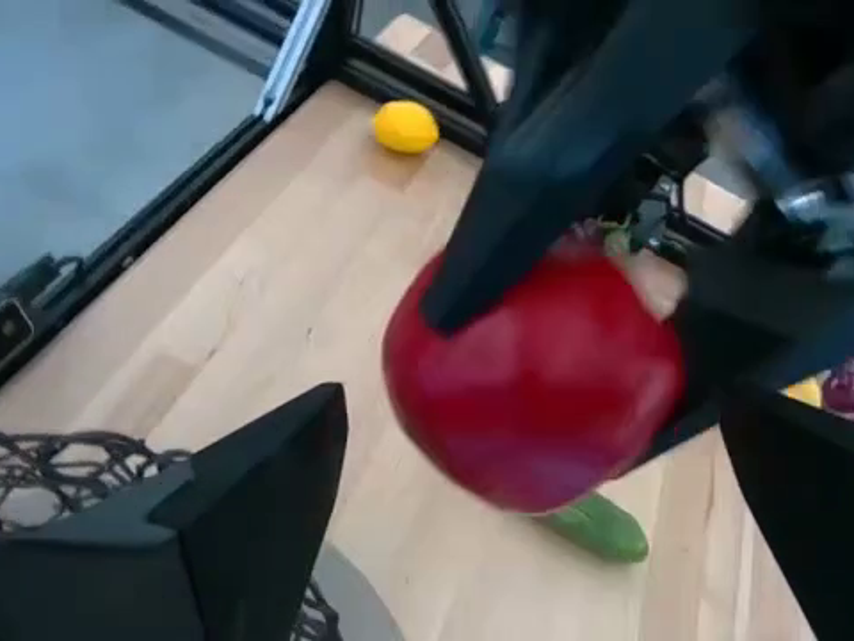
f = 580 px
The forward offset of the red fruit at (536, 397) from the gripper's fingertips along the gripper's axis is 0.2 in.
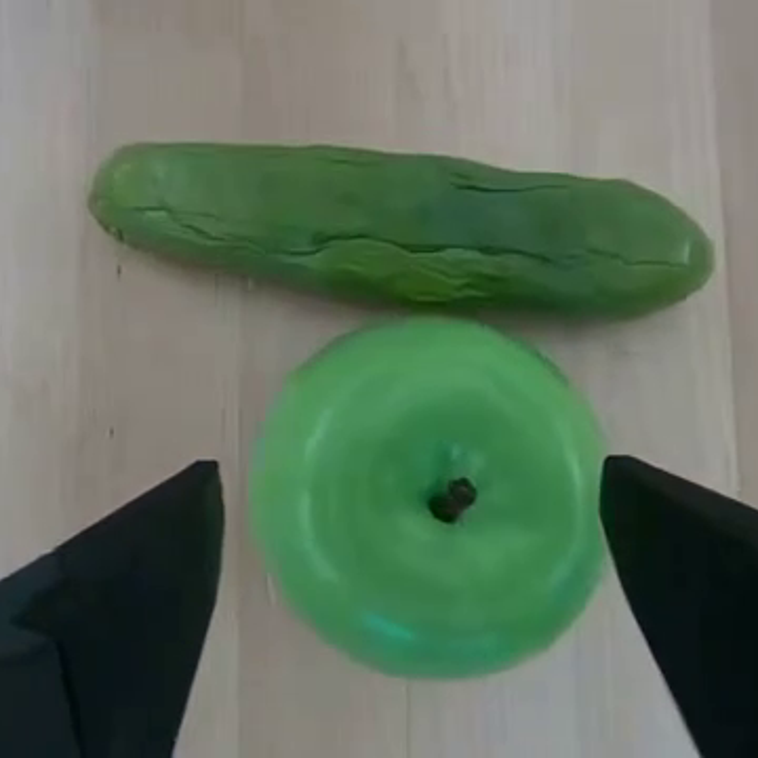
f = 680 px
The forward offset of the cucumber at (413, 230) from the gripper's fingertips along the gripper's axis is 2.7 in.
